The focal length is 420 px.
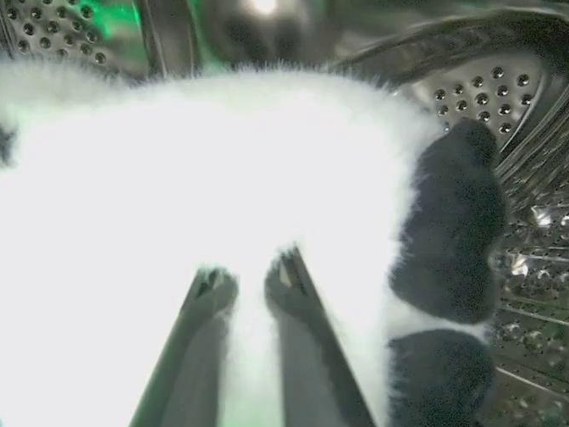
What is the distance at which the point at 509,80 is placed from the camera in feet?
1.14

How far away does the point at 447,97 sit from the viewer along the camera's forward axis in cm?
35.7

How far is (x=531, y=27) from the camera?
1.077 feet

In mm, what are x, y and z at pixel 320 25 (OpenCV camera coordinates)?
(28, -155, 339)

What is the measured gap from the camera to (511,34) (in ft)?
1.10

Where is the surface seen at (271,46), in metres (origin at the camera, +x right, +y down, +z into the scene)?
(-0.013, -0.139, 0.341)

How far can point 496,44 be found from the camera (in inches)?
13.42

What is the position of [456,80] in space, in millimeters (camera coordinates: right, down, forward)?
(144, -112, 355)

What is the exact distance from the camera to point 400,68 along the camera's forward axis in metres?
0.35

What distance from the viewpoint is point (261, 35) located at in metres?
0.34

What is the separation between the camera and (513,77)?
34.6cm

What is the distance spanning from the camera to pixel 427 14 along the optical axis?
1.090ft
